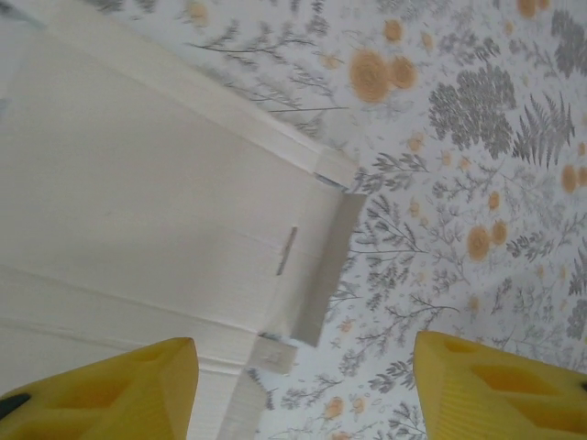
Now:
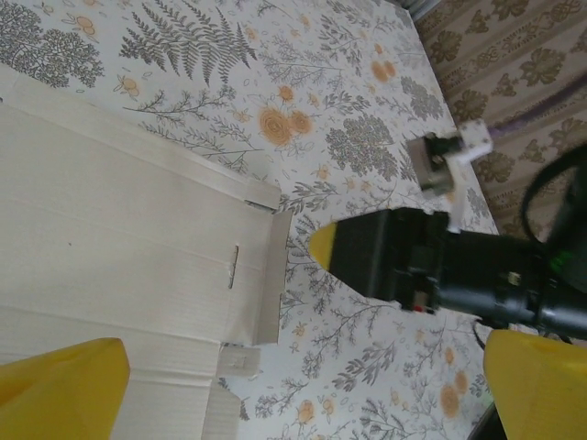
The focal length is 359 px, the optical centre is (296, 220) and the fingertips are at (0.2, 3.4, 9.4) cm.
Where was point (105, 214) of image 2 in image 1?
[150, 182]
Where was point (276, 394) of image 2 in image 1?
[306, 388]
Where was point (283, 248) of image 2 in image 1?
[347, 235]
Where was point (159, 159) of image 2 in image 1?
[220, 116]
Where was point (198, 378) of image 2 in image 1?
[228, 365]
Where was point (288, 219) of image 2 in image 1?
[360, 200]
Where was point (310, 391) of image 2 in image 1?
[343, 389]
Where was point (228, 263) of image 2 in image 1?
[281, 247]
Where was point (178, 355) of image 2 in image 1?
[210, 341]
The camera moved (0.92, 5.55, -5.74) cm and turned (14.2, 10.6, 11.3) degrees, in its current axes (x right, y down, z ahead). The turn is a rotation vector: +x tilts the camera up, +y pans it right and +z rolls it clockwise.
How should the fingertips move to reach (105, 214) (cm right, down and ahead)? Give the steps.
In image 1: (150, 182)
Lens distortion: small
Corrected for the turn = (150, 182) rotated by (-14.2, -10.6, -11.3) degrees = (66, 312)
Parallax in y = 312 - 214 = 98 px
Pixels from centre = 312 - 220 = 92 px
Depth = (focal length · move down - pixels from centre · move ahead) / parallax = (359 · 5.55 - 92 · (-5.74)) / 98 = (1992.45 - (-528.08)) / 98 = 2520.53 / 98 = 25.7 cm
Right of the camera ≈ -13.9 cm
Down from the camera ≈ -0.4 cm
Offset = (right, down, depth) - fingertips = (-13.9, -0.4, 25.7) - (0.2, 3.4, 9.4) = (-14.1, -3.8, 16.3) cm
Between the fingers? no
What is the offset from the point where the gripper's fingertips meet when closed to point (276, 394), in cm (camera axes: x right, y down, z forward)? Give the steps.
In image 1: (306, 388)
Lens distortion: small
Corrected for the turn = (306, 388) rotated by (-14.2, -10.6, -11.3) degrees = (284, 515)
Parallax in y = 515 - 394 = 121 px
Pixels from centre = 515 - 220 = 295 px
Depth = (focal length · move down - pixels from centre · move ahead) / parallax = (359 · 5.55 - 295 · (-5.74)) / 121 = (1992.45 - (-1693.3)) / 121 = 3685.75 / 121 = 30.5 cm
Right of the camera ≈ -1.7 cm
Down from the camera ≈ 14.9 cm
Offset = (right, down, depth) - fingertips = (-1.7, 14.9, 30.5) - (0.2, 3.4, 9.4) = (-1.9, 11.5, 21.1) cm
Between the fingers? no
